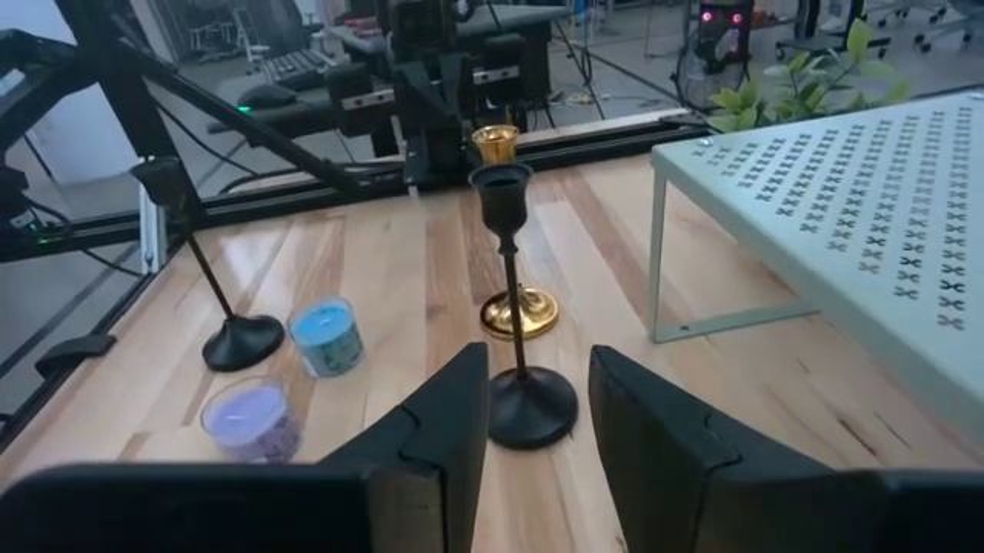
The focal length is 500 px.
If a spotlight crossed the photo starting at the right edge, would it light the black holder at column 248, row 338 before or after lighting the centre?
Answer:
After
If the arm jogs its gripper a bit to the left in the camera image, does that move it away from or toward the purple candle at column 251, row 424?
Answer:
Toward
